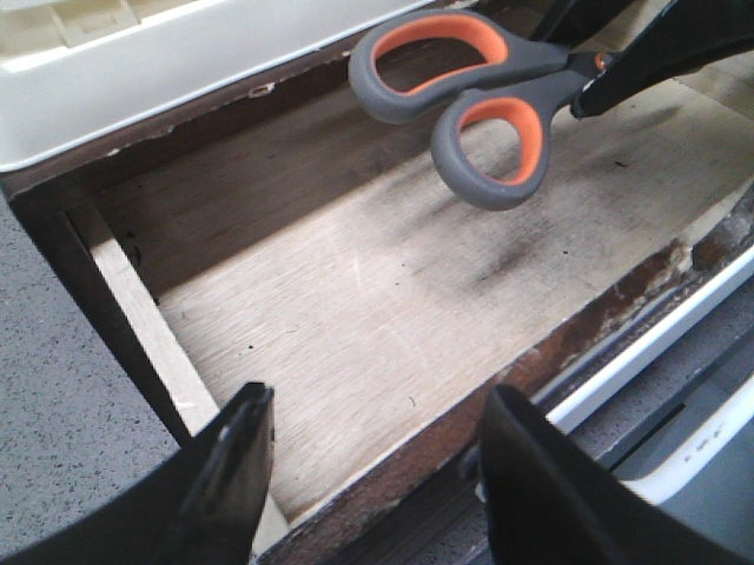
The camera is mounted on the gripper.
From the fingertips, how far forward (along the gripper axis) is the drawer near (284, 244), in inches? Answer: About 6.2 in.
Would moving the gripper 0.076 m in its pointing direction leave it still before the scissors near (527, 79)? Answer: Yes
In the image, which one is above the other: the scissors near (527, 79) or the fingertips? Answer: The scissors near (527, 79) appears above the fingertips in the image.
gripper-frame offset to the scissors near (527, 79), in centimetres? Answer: You'd move 5.9 cm to the right, 5.8 cm up and 13.2 cm forward.
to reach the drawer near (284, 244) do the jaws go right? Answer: No
